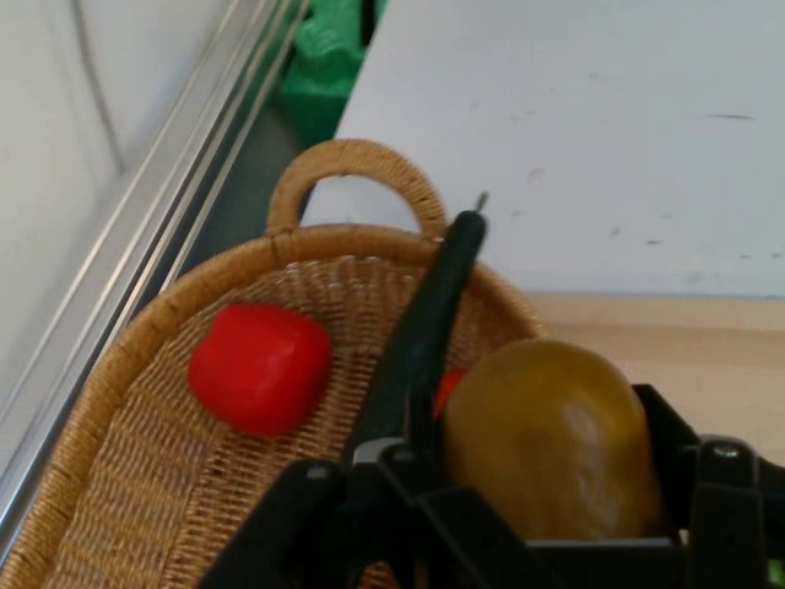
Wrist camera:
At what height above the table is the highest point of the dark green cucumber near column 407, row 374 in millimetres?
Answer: Its top is 122 mm up.
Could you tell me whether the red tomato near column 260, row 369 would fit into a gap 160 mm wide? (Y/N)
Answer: Y
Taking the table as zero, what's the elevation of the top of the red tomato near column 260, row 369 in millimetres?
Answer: It reaches 103 mm.
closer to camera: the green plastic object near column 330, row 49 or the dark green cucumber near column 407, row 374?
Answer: The dark green cucumber is in front.
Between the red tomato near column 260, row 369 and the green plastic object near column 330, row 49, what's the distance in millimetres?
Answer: Looks like 472 mm.
